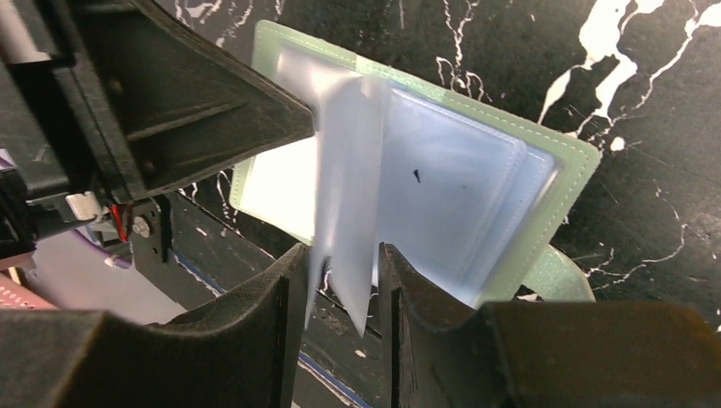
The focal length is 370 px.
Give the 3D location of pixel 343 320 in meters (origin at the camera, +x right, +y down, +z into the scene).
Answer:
(-0.011, 0.071, 0.231)

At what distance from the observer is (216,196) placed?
252 mm

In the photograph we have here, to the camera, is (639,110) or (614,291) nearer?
(639,110)

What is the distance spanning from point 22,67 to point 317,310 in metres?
0.187

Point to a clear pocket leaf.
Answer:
(349,169)

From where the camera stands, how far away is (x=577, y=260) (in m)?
0.142

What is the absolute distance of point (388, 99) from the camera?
0.156 m

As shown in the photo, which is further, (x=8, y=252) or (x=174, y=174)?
(x=8, y=252)

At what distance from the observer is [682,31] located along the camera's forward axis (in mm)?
105

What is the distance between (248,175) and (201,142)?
0.196 ft

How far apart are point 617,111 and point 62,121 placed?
176mm

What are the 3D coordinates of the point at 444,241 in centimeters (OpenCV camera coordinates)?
(3.8, 1.6, 16.9)

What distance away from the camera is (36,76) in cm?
10.5

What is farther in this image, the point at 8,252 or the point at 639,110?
the point at 8,252

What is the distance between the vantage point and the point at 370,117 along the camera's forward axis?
0.162m

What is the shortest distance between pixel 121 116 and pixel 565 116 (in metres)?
0.152

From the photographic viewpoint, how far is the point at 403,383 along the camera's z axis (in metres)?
0.079

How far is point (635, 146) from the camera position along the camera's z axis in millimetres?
120
